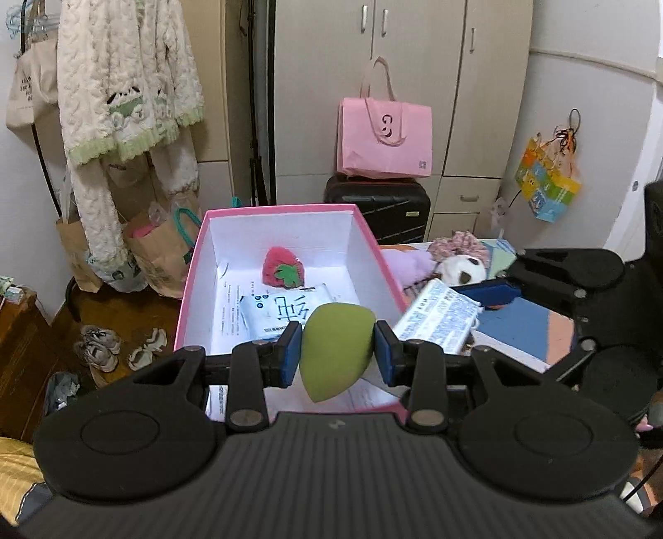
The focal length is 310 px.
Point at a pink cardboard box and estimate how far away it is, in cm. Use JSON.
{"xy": [191, 286], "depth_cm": 28.0}
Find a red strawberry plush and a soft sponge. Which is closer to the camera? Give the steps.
Red strawberry plush: pixel (283, 268), depth: about 40.1 cm
Soft sponge: pixel (335, 350), depth: about 14.2 cm
Depths: 14.2 < 40.1
Answer: soft sponge
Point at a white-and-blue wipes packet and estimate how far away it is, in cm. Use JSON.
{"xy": [269, 313], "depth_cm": 35.6}
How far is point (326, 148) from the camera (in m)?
1.058
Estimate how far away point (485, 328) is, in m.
0.388
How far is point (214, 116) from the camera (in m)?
1.013
